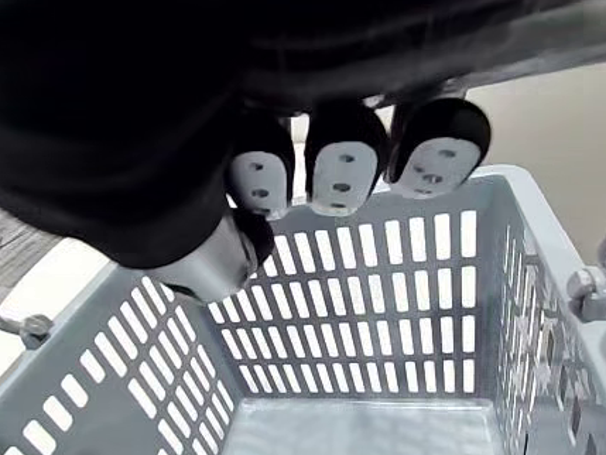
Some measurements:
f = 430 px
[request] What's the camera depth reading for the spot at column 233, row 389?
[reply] 36.4 cm
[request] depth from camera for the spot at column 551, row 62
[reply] 6.5 cm
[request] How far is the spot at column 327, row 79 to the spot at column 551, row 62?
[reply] 3.2 cm
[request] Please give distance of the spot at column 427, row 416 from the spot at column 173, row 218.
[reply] 32.7 cm
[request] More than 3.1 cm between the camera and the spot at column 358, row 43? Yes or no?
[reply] yes
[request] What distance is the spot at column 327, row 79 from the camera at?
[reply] 6.4 cm
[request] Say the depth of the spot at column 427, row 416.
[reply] 33.8 cm
